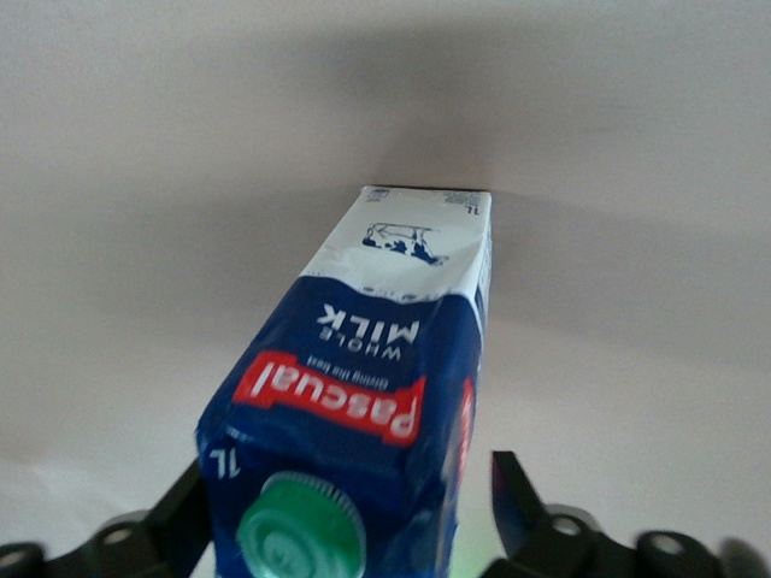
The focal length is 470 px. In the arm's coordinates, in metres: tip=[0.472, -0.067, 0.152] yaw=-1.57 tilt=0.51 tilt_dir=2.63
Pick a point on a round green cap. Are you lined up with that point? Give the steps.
Round green cap: at (301, 530)
Where the gripper would land: (435, 258)
Offset right in the image: about 0.000 m
Offset up in the image: about 0.026 m (measured parallel to the ground, though from here the point appears below the landing spot)
Image right, in the arm's axes = (cos(yaw), sin(yaw)) = (cos(-1.57), sin(-1.57)) = (0.001, -1.000)
Image up, in the arm's axes = (-sin(yaw), cos(yaw)) = (1.000, 0.001)
Move = offset right * image right + offset up * image up = 0.000 * (0.001, -1.000) + 0.026 * (1.000, 0.001) = (0.026, 0.000) m
Target = tip + move = (0.472, -0.067) + (0.026, 0.000) = (0.498, -0.067) m
Distance to move = sqrt(0.026^2 + 0.000^2) = 0.026 m
Lined up (within 0.02 m)? 0.026 >= 0.02, so no
